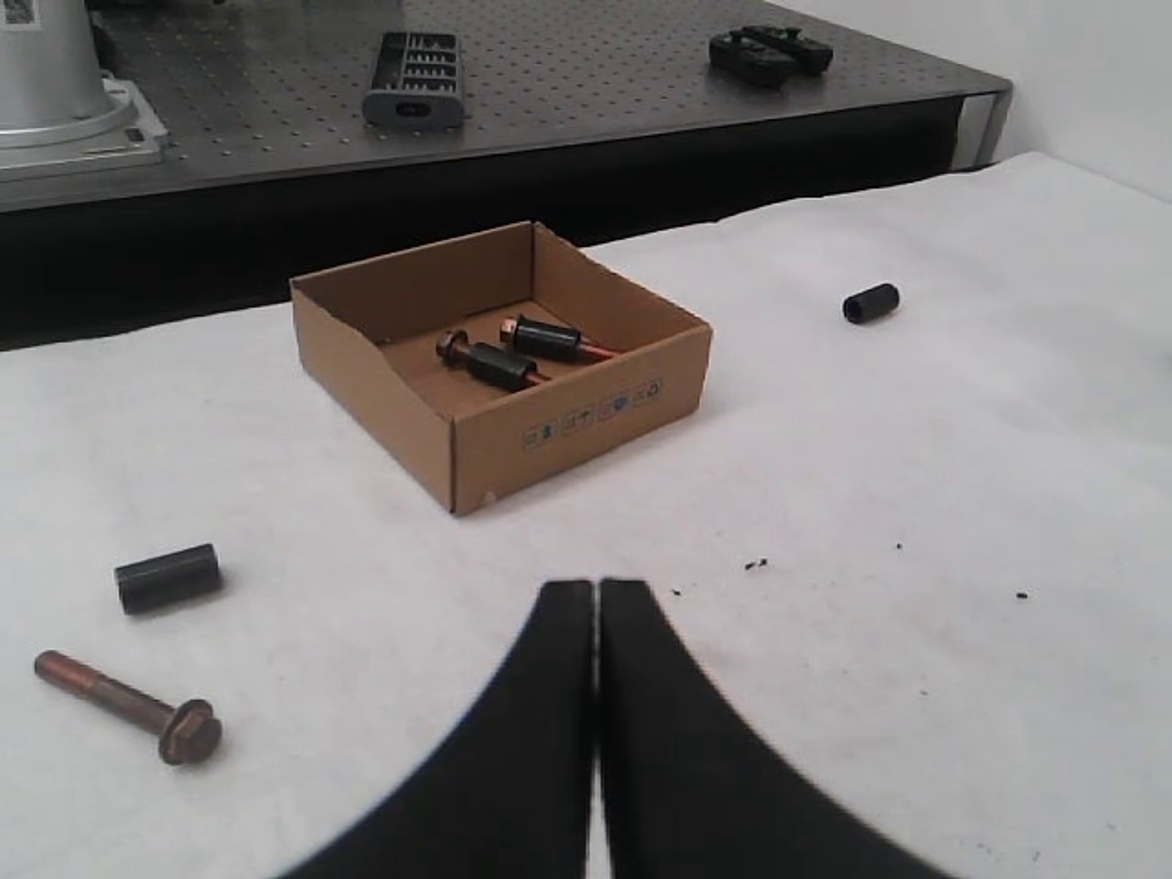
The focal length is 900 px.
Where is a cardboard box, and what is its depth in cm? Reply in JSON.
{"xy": [473, 440], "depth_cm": 36.9}
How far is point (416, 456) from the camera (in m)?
0.388
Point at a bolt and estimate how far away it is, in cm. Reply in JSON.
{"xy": [189, 731], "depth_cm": 27.0}
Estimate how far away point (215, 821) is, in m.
0.263
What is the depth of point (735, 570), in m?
0.365
